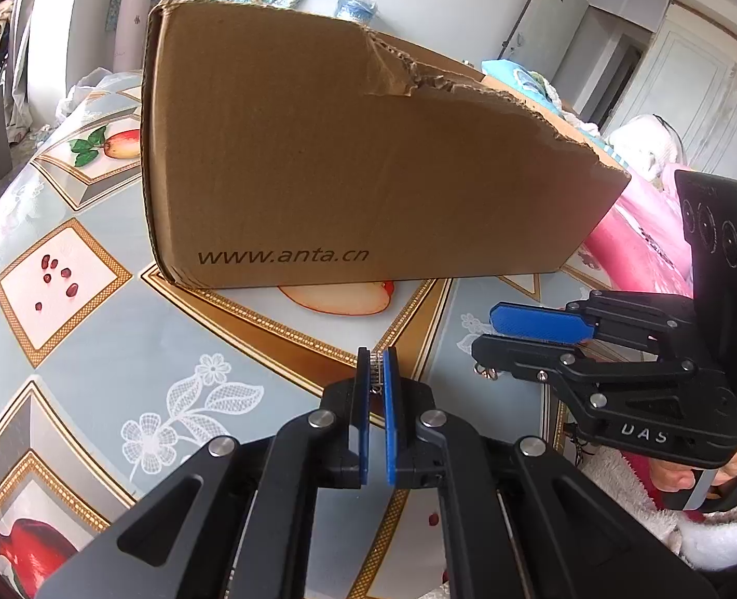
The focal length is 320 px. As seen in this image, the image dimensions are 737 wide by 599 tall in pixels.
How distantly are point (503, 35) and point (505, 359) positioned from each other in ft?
9.29

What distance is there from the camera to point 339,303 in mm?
152

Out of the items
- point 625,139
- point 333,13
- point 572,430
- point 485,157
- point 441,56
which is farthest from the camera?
point 333,13

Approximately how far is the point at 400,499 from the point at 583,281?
0.893ft

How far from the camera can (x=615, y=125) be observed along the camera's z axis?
1.80m

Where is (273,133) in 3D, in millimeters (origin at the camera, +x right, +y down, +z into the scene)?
(-29, -50, 85)

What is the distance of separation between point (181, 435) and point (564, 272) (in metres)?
0.31

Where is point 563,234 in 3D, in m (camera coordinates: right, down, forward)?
(0.144, -0.046, 0.200)

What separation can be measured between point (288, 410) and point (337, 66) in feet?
0.38

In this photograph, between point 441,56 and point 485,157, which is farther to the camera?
point 441,56

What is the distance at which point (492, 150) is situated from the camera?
4.55 inches

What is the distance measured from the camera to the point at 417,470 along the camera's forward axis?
69 millimetres

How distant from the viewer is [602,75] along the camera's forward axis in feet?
6.56

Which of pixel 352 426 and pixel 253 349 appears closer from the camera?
pixel 352 426

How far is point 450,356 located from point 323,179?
10.2 centimetres

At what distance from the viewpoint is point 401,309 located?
164 mm

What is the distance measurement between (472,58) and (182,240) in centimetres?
273.4

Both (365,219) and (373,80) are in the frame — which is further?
(365,219)

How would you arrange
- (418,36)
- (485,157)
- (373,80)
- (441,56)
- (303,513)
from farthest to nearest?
(418,36)
(441,56)
(485,157)
(373,80)
(303,513)

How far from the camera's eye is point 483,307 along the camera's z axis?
0.19m

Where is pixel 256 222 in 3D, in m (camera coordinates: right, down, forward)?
(-0.042, -0.028, 0.111)

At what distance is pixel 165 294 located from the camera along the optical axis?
0.396 ft

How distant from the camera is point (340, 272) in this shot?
15.2cm
